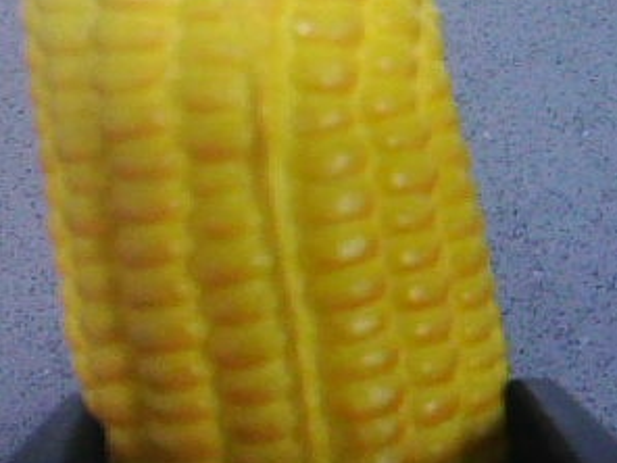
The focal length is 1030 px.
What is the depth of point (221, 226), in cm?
9.0
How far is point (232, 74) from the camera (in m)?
0.089
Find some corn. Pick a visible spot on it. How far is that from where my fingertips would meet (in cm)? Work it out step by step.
Where the fingertips would meet: pixel (306, 453), depth ≈ 12.0 cm
Corn: pixel (269, 228), depth ≈ 9.0 cm
Ahead = object depth - fingertip depth = 9.0 - 12.0 = -3.0 cm
Right of the fingertips ≈ -0.3 cm
Down from the fingertips ≈ -2.7 cm
Straight-line distance = √(ahead² + right² + down²) = √((-3.0)² + (-0.3)² + (-2.7)²) = 4.0 cm
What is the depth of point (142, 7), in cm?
8.9
